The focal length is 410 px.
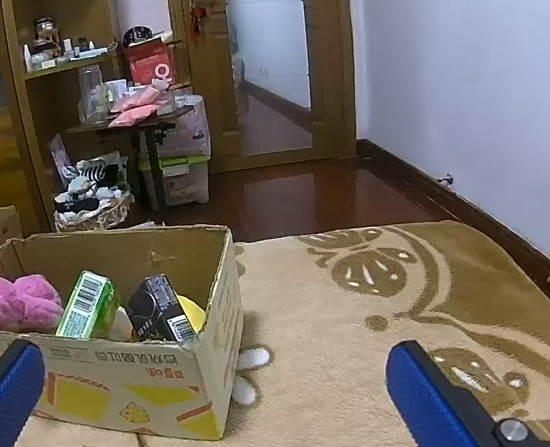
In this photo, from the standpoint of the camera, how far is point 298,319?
40.6 cm

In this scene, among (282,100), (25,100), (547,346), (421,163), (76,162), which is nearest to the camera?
(547,346)

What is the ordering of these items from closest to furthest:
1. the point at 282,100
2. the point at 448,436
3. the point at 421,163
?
the point at 448,436, the point at 421,163, the point at 282,100

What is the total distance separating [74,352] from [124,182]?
141.3 centimetres

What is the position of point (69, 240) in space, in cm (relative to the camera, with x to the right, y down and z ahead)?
(-20.2, 1.7, 36.6)

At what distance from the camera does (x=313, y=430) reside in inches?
11.28

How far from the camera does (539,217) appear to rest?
3.659 ft

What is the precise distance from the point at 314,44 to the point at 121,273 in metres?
1.904

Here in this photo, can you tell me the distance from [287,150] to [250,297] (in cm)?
185.4

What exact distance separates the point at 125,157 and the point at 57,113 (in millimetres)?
348

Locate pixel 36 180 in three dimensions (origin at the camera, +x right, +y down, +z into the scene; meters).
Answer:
(-0.857, -0.158, 1.289)

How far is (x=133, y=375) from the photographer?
0.813 ft

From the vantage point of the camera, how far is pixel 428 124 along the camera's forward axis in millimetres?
1651

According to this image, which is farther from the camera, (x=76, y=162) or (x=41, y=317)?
(x=76, y=162)

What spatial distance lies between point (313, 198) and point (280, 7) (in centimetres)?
99.9

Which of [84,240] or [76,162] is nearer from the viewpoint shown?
[84,240]

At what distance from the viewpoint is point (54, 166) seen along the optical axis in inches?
54.33

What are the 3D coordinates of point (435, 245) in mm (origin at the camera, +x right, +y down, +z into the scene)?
(228, 30, 543)

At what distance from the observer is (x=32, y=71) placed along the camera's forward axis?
1141mm

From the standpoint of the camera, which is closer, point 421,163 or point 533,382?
point 533,382

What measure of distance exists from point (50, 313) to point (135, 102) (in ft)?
3.317

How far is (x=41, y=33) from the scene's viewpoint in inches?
48.88

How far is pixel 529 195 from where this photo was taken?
1.142 metres
